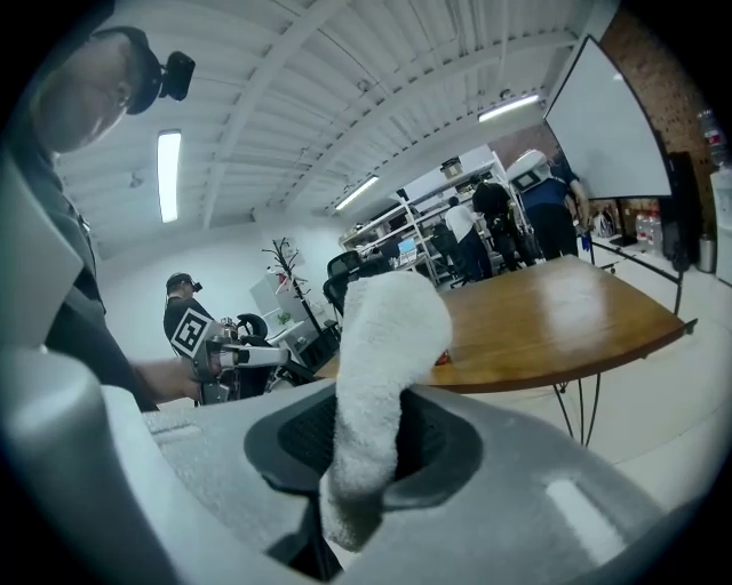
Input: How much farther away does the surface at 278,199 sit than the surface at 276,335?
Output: 1.24 meters
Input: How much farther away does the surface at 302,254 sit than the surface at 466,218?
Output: 1.05 meters
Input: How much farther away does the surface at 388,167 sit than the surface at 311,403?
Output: 3.20 meters
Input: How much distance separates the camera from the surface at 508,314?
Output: 0.41 meters
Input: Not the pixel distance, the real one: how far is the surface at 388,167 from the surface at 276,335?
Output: 3.83 meters
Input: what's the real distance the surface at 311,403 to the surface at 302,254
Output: 3.47 meters
